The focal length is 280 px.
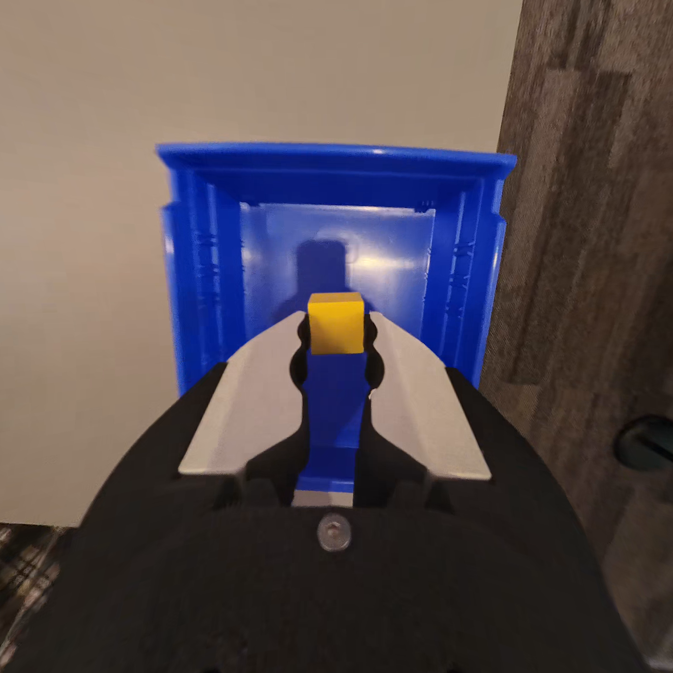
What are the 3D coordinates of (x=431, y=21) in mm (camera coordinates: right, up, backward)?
(77, 256, -230)

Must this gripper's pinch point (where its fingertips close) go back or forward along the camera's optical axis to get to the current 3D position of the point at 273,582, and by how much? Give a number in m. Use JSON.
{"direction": "back", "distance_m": 0.100}

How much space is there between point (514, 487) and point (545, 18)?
1.327 meters

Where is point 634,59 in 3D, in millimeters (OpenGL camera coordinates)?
(870, 808, -824)

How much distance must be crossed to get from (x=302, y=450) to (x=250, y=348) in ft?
0.136

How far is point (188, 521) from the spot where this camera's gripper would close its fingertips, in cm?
10.4

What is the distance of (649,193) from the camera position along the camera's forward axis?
910 millimetres

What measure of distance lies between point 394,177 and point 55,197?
0.321 meters

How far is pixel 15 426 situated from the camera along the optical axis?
338mm

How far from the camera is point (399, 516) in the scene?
0.168 ft

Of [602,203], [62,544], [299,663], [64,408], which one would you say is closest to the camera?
[299,663]

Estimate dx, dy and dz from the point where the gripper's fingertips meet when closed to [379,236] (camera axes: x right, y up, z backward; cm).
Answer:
(4.1, 8.6, -12.7)

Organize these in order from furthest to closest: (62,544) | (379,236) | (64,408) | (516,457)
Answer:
(62,544) → (64,408) → (379,236) → (516,457)

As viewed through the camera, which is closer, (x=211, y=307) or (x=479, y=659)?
(x=479, y=659)

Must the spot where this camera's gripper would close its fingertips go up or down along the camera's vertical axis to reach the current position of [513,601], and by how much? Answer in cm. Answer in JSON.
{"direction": "down", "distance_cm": 4.9}

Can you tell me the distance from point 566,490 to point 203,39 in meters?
1.725

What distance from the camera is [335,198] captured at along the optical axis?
247 millimetres

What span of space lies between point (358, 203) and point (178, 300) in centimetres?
17.3

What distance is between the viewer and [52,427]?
0.337 m

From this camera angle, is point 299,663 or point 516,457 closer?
point 299,663

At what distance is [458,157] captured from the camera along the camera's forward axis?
16.3 cm

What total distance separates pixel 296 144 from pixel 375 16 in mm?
172

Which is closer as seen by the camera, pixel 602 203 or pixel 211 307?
pixel 211 307

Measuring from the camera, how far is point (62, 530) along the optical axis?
43.0 centimetres

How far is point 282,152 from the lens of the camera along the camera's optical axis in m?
0.166

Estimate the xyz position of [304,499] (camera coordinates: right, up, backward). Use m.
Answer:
(-0.040, -0.204, -0.354)

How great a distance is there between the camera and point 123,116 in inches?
9.95
